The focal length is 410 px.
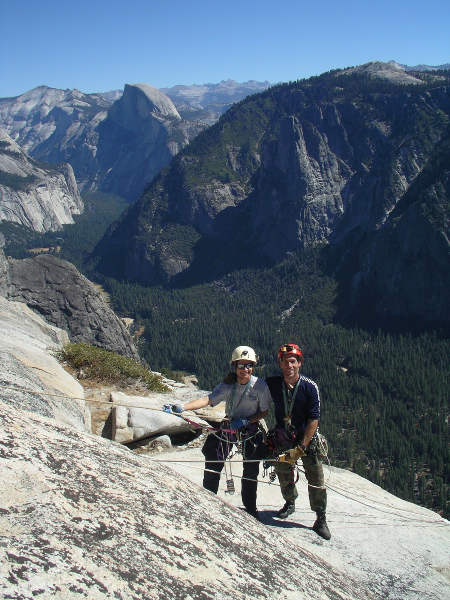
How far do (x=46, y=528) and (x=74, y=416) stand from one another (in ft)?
19.0

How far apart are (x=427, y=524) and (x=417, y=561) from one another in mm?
2487

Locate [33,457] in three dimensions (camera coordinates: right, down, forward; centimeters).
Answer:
(-224, 184, 486)

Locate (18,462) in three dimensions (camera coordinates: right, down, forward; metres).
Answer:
(-2.32, 1.83, 4.67)

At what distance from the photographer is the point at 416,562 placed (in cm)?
729

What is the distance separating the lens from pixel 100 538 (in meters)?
4.10

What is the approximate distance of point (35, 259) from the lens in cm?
4847

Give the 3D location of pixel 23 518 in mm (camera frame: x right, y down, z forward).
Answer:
(-1955, 2118, 4023)

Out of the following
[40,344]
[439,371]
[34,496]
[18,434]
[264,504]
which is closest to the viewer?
[34,496]

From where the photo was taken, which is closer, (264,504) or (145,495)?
(145,495)

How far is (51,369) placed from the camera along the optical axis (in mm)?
12039

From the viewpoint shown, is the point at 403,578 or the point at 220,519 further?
the point at 403,578

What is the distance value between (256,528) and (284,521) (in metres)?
2.51

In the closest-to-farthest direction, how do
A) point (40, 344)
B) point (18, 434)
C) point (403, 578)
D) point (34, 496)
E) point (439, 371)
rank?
point (34, 496), point (18, 434), point (403, 578), point (40, 344), point (439, 371)

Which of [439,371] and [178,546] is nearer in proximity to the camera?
[178,546]

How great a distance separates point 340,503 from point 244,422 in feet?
13.1

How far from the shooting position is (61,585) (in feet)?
11.4

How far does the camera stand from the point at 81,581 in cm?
357

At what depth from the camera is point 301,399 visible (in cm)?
723

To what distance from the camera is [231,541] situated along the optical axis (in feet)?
16.3

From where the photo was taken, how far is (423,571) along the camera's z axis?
7031 millimetres

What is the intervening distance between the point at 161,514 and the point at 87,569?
4.05 ft

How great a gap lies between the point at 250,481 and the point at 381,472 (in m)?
54.4
